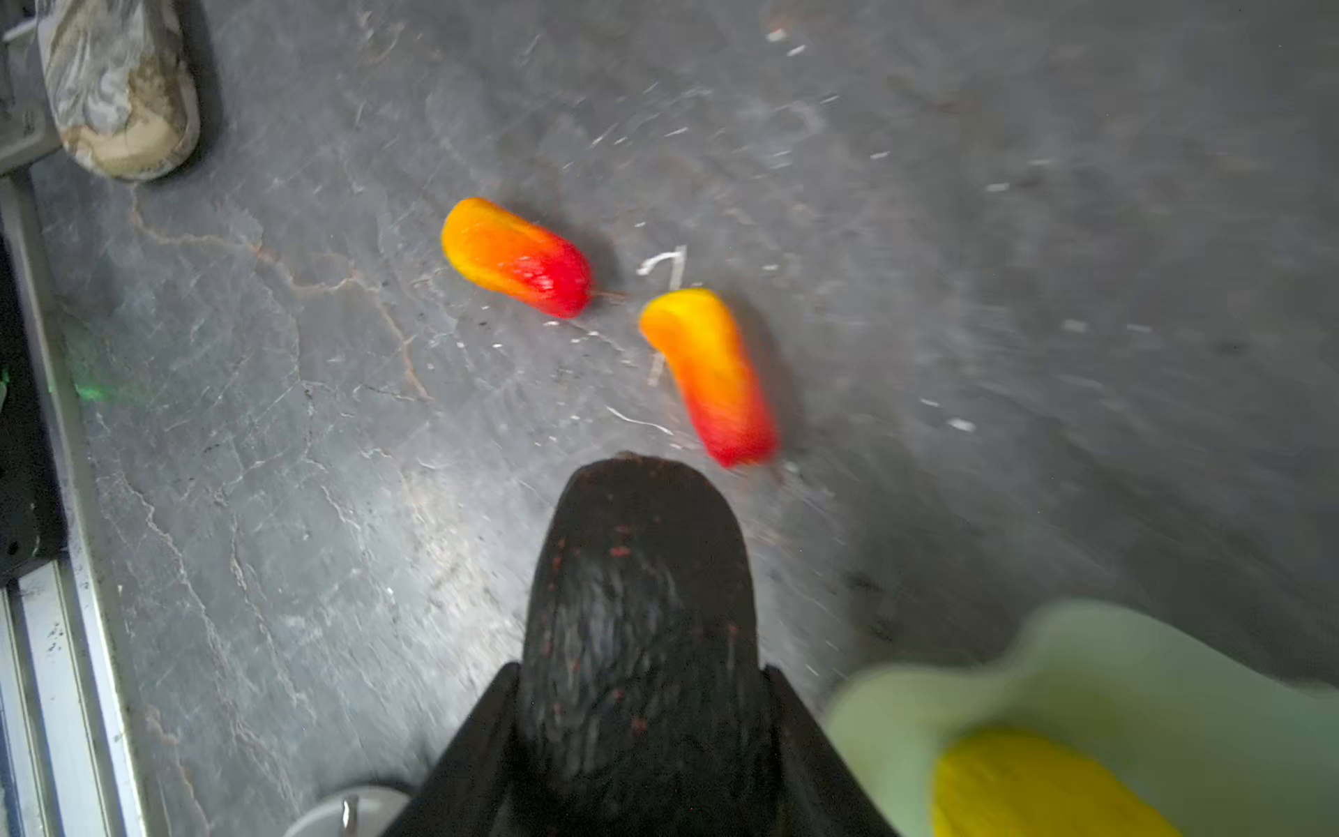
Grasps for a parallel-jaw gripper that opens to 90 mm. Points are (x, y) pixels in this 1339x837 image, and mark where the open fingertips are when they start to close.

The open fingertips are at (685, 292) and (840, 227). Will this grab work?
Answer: No

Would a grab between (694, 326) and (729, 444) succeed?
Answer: No

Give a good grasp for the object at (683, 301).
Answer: [[659, 414], [764, 354]]

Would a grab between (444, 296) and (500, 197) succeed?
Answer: Yes

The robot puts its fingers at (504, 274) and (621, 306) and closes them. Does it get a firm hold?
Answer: No

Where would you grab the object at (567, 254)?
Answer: [[495, 323], [552, 227]]

